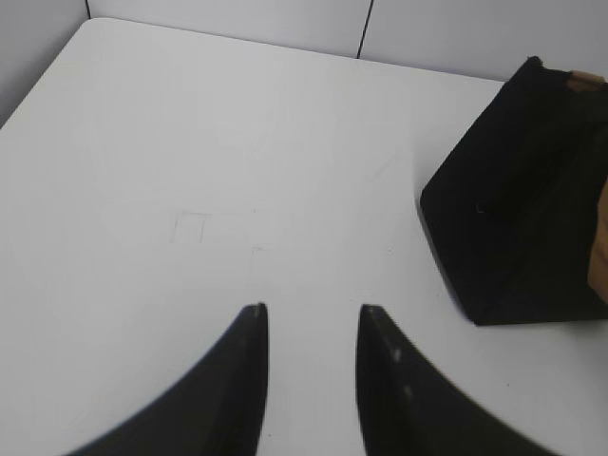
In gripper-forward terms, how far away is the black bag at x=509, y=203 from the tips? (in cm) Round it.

25

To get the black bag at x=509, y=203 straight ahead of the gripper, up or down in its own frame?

down

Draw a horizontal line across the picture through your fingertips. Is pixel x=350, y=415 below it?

yes

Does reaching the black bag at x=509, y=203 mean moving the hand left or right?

right

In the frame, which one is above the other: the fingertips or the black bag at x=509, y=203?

the black bag at x=509, y=203

